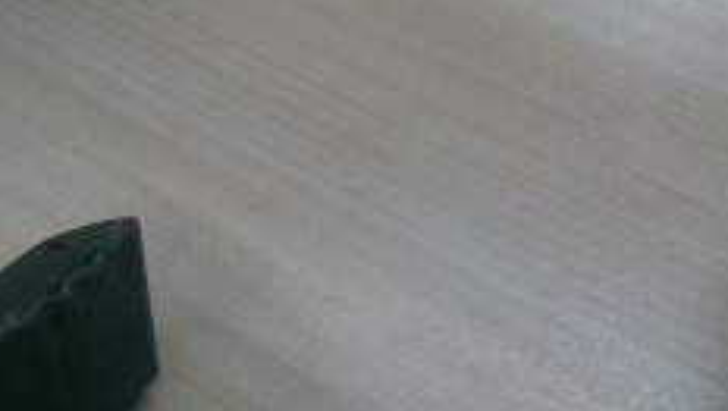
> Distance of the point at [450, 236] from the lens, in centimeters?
11.0 centimeters.
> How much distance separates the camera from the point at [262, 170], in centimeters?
11.7 centimeters.
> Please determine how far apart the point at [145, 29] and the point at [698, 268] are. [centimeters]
10.7 centimeters.
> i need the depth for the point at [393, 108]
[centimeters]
12.1 centimeters.
